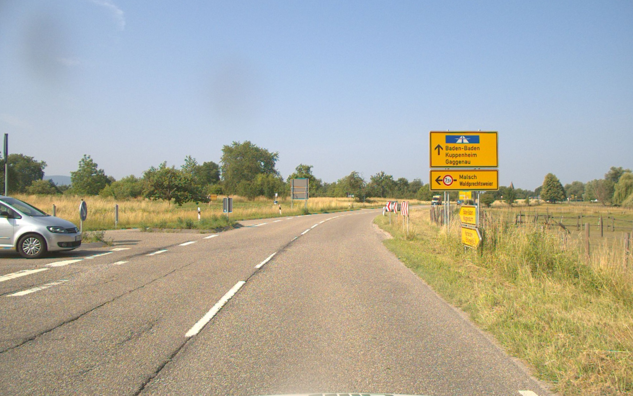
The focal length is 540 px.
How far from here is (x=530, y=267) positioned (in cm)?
1098

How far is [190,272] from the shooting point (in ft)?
37.5

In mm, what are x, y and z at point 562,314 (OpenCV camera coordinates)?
(3483, 1573, 7558)

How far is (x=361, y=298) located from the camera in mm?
8611

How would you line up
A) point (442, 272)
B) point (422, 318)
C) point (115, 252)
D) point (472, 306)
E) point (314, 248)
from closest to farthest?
point (422, 318), point (472, 306), point (442, 272), point (115, 252), point (314, 248)

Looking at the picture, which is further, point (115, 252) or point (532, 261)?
point (115, 252)

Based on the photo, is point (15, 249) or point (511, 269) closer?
point (511, 269)

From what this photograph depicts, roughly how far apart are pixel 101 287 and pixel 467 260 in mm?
8838

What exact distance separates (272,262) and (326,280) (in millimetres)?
3310

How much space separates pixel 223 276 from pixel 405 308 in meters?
4.48

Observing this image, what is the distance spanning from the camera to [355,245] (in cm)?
1943

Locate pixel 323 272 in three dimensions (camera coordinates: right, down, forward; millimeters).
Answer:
(160, 1552, 11711)

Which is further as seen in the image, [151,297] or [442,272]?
[442,272]

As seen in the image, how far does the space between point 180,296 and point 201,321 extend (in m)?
1.90

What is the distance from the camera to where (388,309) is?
25.4 ft

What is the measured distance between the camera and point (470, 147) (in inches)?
718

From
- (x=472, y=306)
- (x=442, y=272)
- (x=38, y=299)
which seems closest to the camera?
(x=472, y=306)

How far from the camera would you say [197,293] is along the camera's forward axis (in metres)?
8.84

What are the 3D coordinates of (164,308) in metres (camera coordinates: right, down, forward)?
(-2.18, 1.50, 7.73)

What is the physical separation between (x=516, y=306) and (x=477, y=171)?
10.9m

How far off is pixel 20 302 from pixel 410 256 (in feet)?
30.3

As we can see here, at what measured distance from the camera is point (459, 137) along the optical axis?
59.7ft

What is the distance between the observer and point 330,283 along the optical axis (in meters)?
10.1
